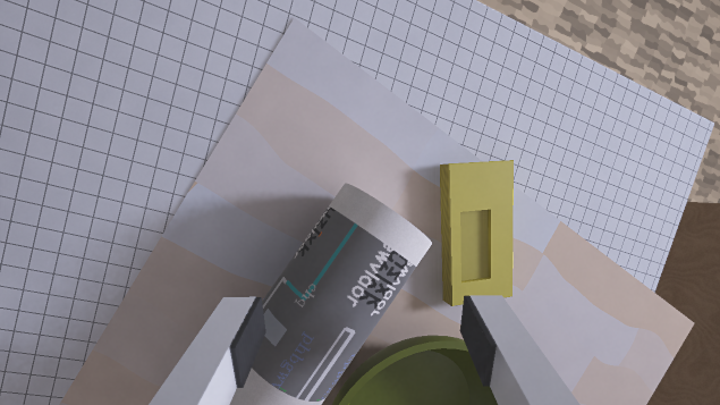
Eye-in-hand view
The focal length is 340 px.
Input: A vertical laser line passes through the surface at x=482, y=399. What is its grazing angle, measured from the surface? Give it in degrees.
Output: 41
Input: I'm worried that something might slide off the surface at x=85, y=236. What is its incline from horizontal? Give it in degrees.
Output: 0
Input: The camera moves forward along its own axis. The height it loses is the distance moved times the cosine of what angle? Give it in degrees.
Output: 14
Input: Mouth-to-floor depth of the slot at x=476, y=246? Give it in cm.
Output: 0.4
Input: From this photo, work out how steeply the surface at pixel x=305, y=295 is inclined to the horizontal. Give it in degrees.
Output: 38
